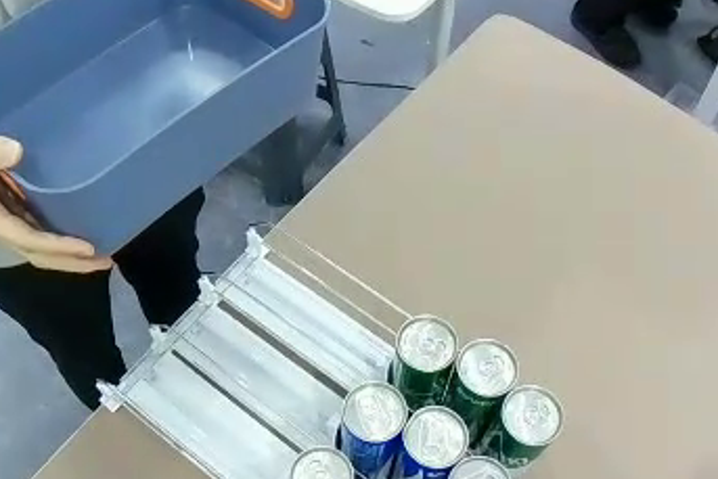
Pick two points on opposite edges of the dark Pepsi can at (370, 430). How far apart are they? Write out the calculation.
True span ≈ 4.6 cm
Endpoints: (341, 423), (398, 437)
Apparent span = √((398 - 341)² + (437 - 423)²) = 59 px
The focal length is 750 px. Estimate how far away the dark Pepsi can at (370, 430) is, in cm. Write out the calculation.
Depth = focal length × true span / apparent span = 750 × 4.6 / 59 = 58.5 cm
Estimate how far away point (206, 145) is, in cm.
54.4
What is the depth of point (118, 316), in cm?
177.2
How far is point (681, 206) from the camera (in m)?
0.836
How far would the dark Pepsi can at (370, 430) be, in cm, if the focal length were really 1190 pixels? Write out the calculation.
Depth = focal length × true span / apparent span = 1190 × 4.6 / 59 = 92.8 cm
